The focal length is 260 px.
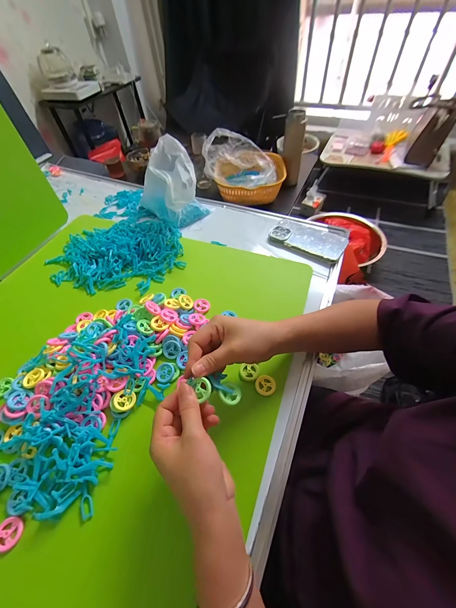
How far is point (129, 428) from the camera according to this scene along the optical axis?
1.166 feet

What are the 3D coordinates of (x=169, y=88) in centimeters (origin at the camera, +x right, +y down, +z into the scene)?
(-33.9, -124.1, 147.7)

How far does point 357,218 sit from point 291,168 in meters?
0.506

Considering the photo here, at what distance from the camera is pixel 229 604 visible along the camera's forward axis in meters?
0.201

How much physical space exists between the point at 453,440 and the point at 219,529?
22.9 centimetres

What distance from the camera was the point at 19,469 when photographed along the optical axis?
12.56 inches

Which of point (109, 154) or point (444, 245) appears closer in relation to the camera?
point (444, 245)

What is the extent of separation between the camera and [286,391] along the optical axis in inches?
15.25

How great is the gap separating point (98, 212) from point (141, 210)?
11.3cm

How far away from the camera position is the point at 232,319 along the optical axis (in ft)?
1.093

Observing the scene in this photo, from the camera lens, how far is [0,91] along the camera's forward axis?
3.490 feet

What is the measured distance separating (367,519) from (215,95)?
1.718 m

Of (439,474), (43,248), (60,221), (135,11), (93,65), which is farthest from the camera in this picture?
(135,11)

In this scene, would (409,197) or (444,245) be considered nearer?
(444,245)

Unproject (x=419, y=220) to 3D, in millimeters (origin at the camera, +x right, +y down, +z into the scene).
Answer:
(913, -400, 1222)

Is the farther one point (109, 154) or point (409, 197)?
point (409, 197)

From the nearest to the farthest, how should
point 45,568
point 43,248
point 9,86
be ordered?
1. point 45,568
2. point 43,248
3. point 9,86

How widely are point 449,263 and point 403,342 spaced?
101.7cm

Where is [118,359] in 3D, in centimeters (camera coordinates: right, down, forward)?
(-16.8, 8.5, 39.4)

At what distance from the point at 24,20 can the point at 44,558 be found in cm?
178.4

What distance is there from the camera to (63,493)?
301mm

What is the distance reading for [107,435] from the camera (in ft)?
1.129

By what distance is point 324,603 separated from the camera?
0.267 meters
